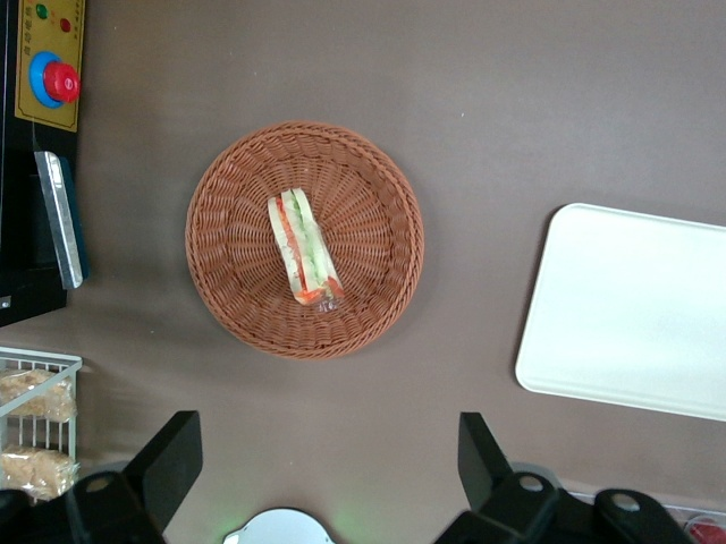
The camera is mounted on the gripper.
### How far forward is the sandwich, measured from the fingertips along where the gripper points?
35.4 centimetres

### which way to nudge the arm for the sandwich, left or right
Left

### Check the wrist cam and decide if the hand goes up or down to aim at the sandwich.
Up

